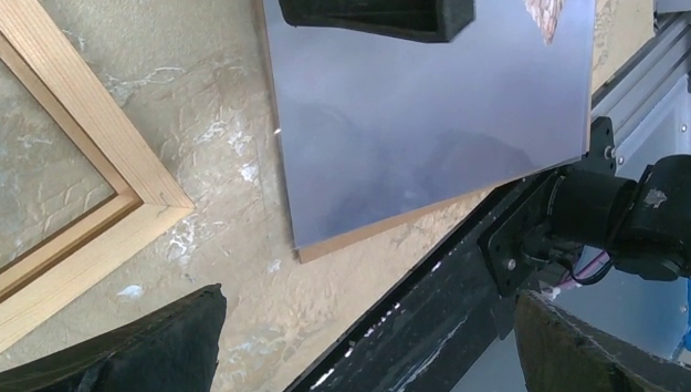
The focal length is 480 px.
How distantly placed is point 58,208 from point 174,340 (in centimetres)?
11.8

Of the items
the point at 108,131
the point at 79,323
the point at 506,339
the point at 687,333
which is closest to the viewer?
the point at 108,131

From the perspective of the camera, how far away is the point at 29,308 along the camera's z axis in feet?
0.60

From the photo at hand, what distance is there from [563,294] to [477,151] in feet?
0.73

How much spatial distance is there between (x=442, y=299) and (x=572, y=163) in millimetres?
177

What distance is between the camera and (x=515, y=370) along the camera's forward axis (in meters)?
0.44

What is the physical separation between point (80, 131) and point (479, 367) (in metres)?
0.35

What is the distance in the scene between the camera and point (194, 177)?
0.23 m

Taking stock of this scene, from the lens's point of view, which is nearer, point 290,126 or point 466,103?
point 290,126

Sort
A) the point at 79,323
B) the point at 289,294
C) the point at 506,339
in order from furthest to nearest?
1. the point at 506,339
2. the point at 289,294
3. the point at 79,323

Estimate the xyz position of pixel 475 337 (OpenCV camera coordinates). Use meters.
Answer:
(0.110, 0.119, 0.385)

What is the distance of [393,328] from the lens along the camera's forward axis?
330mm

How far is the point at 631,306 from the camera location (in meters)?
0.58

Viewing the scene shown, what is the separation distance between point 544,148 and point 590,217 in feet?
0.22

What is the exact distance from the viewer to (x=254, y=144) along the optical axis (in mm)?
242

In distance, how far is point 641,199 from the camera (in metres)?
0.32

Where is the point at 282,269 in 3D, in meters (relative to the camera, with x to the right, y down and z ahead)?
(-0.034, 0.041, 0.266)

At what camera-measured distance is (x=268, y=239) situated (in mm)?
257

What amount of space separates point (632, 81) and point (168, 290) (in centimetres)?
47.3

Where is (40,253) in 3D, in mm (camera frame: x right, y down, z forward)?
(-118, 23, 195)

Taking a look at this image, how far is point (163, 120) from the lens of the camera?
217 millimetres

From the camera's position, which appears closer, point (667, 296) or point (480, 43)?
point (480, 43)

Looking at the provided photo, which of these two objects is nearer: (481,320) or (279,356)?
(279,356)
